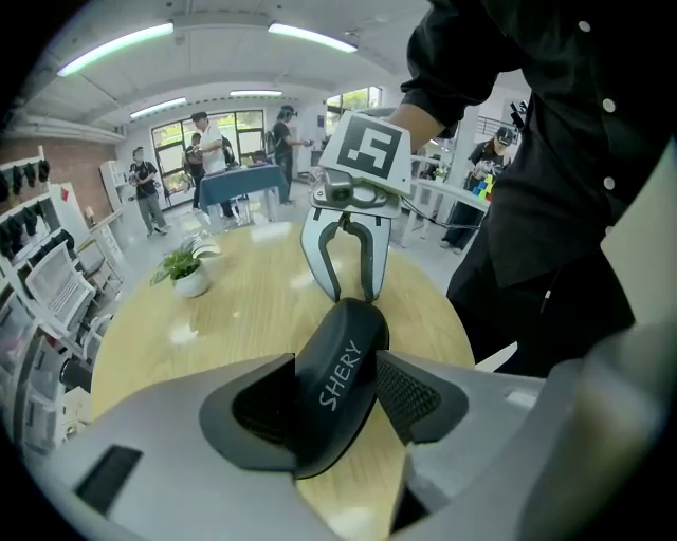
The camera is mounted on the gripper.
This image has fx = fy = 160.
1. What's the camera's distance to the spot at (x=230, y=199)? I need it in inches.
52.9 inches
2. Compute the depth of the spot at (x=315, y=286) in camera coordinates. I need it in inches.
9.4 inches
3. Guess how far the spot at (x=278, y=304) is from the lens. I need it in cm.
20.9 centimeters
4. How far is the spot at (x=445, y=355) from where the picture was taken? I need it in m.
0.157 meters
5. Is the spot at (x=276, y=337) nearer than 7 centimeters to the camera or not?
nope
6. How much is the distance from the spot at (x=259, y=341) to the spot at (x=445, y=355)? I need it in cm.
22.0 centimeters
